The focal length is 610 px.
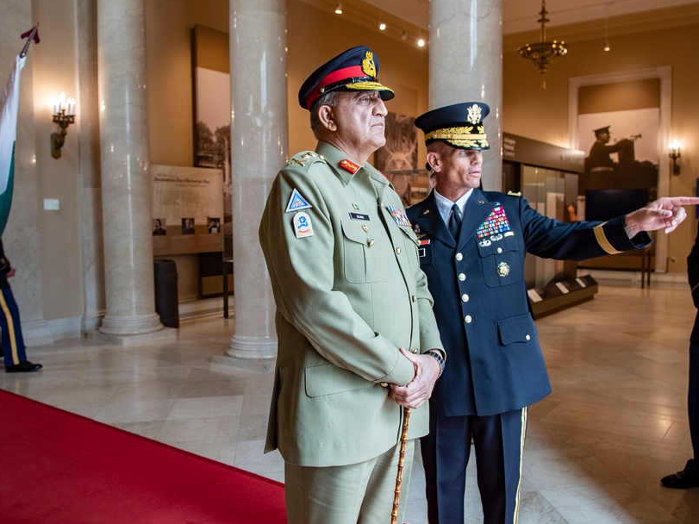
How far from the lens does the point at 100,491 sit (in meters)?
3.23

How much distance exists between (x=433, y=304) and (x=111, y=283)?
6158 millimetres

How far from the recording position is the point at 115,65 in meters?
7.29

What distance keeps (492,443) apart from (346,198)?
1.19m

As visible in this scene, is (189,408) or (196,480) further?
(189,408)

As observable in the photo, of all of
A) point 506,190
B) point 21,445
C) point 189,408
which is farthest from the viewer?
point 506,190

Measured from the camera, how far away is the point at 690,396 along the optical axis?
3292 mm

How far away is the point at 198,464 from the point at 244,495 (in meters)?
0.57

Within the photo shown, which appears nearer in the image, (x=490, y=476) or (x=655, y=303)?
(x=490, y=476)

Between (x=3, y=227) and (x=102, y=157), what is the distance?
164 inches

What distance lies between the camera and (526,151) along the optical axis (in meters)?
9.05

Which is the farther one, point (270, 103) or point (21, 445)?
point (270, 103)

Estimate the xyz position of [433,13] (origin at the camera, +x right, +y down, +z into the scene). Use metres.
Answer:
(0.58, -1.71, 4.16)

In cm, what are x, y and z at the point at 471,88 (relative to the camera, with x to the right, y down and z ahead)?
(80, -115, 399)

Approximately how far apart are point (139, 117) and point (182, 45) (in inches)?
120

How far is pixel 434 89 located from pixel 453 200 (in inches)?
81.1

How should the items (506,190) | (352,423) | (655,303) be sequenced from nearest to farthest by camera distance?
(352,423) < (506,190) < (655,303)

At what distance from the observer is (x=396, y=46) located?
15.1 meters

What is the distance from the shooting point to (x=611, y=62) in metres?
14.9

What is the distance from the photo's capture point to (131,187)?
24.1 ft

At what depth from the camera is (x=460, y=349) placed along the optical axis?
223 cm

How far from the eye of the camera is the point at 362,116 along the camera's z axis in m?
1.75

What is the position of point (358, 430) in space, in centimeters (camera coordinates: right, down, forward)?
(2, 45, 160)
